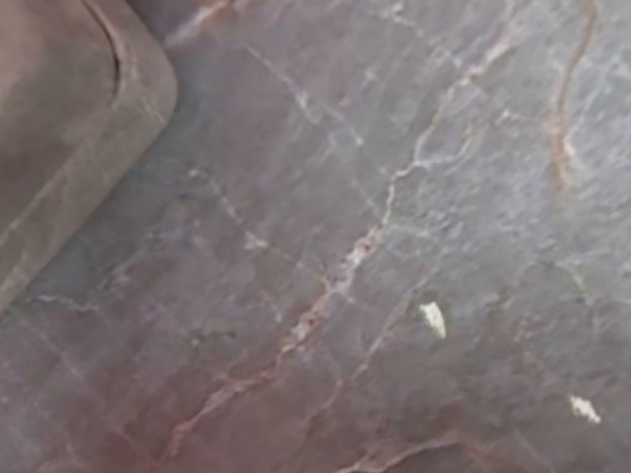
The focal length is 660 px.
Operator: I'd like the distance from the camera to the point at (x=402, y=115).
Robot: It's 11.4 centimeters away.
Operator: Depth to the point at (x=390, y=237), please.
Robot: The point at (x=390, y=237) sits about 11.4 centimeters away.
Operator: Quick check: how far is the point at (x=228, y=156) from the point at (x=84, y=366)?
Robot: Close to 4.8 centimeters.
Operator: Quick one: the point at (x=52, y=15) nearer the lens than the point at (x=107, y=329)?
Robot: Yes.
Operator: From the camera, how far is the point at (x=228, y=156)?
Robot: 12.7 centimeters.
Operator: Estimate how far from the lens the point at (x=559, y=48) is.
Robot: About 10.3 centimeters from the camera.
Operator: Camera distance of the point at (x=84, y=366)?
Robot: Estimated at 13.9 centimeters.
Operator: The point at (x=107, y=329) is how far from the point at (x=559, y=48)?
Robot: It's about 9.5 centimeters.
